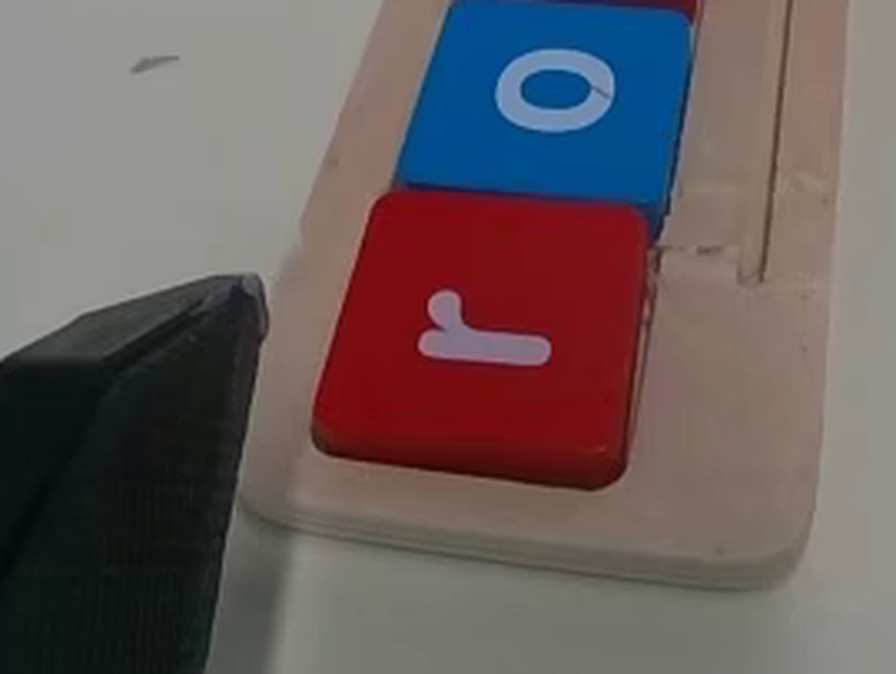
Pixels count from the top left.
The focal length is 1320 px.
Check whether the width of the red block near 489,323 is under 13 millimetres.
nope
